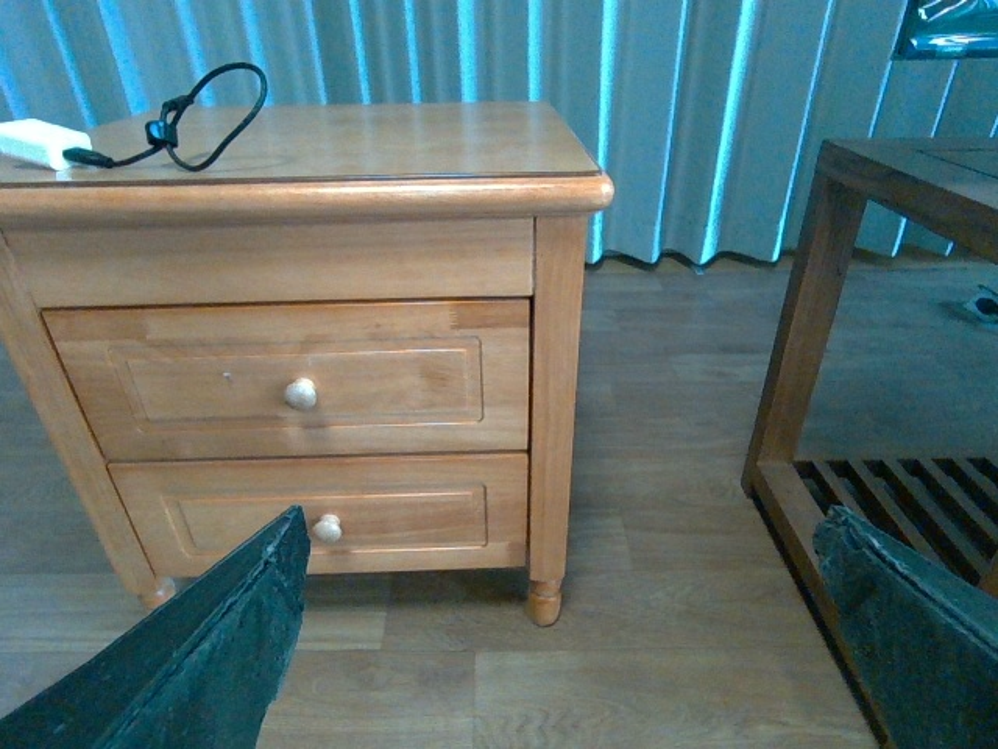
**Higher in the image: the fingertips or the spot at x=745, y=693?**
The fingertips

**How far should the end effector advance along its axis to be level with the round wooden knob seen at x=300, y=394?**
34.3 cm

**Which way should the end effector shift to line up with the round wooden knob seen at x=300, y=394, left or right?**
Left

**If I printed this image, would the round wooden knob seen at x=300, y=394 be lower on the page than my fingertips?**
No

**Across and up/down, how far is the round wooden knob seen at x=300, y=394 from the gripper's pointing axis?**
Left: 16.7 cm, then down: 18.4 cm

